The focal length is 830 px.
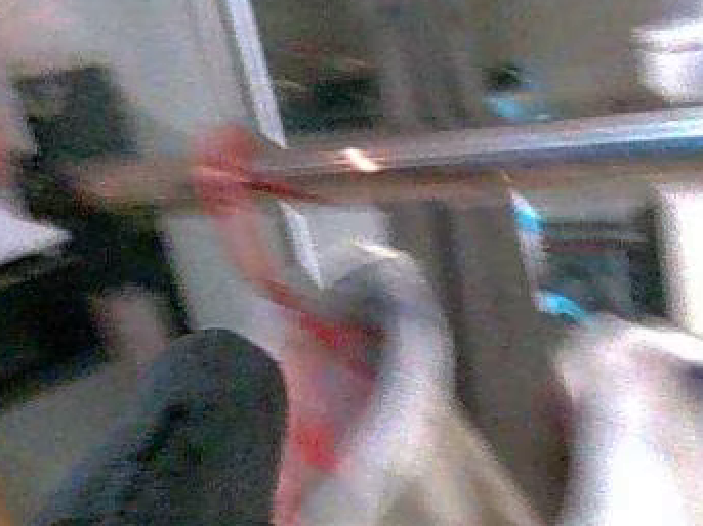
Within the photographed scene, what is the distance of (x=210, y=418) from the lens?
0.08 m

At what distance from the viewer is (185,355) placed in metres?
0.09

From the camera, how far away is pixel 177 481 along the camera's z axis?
73mm

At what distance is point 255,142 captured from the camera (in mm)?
249

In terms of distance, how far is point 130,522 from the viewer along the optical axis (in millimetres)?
66

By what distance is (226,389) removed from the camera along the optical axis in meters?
0.09
